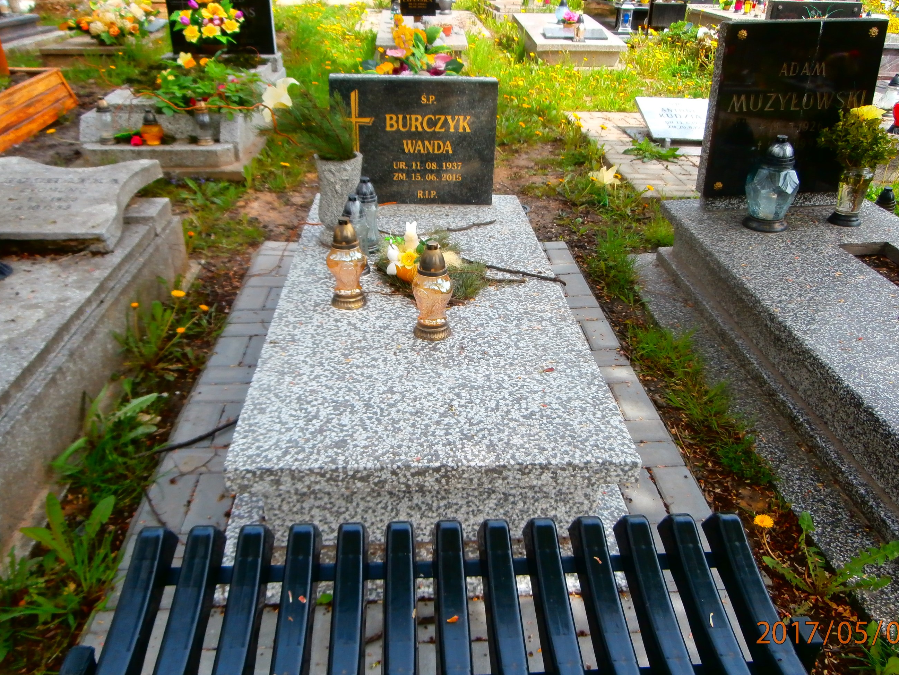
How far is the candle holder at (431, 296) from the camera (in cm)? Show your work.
Edges: (431, 240), (431, 341)
Actual size ≈ 25.8 cm
Size in pixels = 341 − 240 = 101 px
Focal length ≈ 720 px
Distance = focal length × actual size / size in pixels = 720 × 25.8 / 101 = 183.9 cm
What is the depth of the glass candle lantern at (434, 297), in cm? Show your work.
Edges: (430, 240), (434, 341)
Actual size ≈ 25.7 cm
Size in pixels = √((434 − 430)² + (341 − 240)²) = 101 px
Distance = focal length × actual size / size in pixels = 720 × 25.7 / 101 = 183.2 cm
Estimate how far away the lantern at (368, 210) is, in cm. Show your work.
Edges: (362, 176), (376, 250)
Actual size ≈ 24.2 cm
Size in pixels = √((376 − 362)² + (250 − 176)²) = 75 px
Distance = focal length × actual size / size in pixels = 720 × 24.2 / 75 = 232.3 cm
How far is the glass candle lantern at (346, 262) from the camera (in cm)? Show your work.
Edges: (346, 216), (346, 309)
Actual size ≈ 25.1 cm
Size in pixels = 309 − 216 = 93 px
Distance = focal length × actual size / size in pixels = 720 × 25.1 / 93 = 194.3 cm
